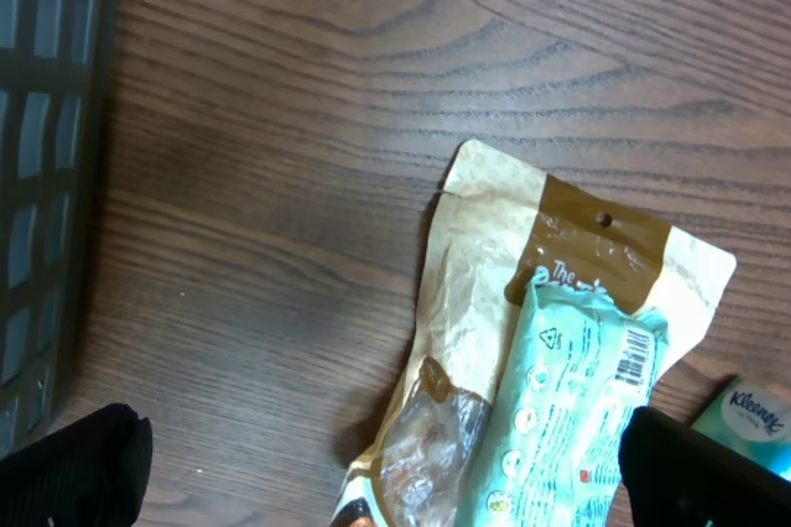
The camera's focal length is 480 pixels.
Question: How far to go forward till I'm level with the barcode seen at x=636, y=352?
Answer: ~10.4 cm

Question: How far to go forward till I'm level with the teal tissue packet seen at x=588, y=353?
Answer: ~9.7 cm

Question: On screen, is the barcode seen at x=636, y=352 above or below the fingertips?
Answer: above

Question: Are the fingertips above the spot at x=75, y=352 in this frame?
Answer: no

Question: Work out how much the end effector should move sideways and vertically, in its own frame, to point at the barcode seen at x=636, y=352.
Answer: 12.1 cm right, 5.7 cm down

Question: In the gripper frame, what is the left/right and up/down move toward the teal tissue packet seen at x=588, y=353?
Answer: 9.5 cm right, 5.3 cm down

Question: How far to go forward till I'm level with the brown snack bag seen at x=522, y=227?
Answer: ~12.9 cm

